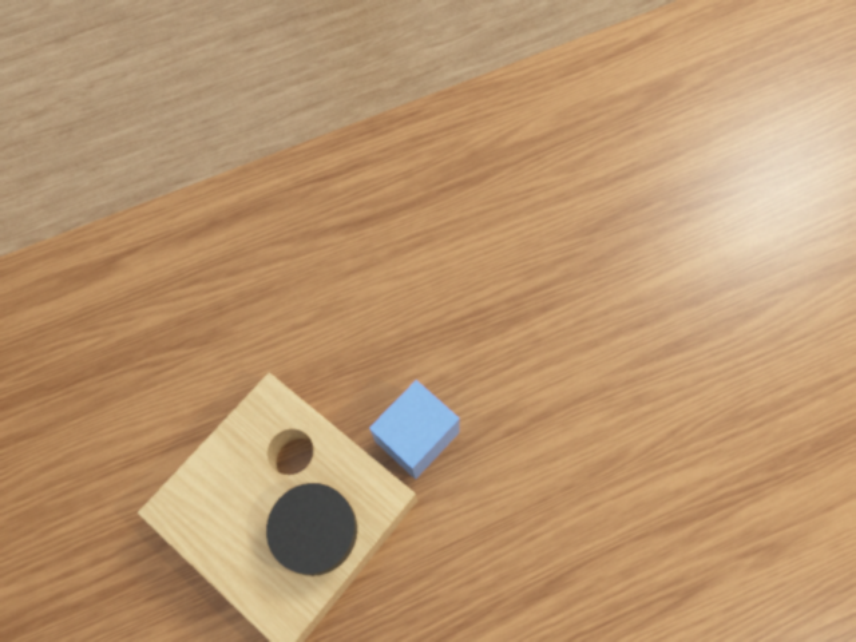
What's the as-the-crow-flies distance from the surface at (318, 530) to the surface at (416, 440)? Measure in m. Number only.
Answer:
0.063
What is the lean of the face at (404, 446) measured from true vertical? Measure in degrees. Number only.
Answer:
89
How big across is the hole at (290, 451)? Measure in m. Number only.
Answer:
0.024
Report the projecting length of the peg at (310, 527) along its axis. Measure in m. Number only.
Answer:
0.013
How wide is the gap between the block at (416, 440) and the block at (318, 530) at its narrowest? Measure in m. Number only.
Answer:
0.008
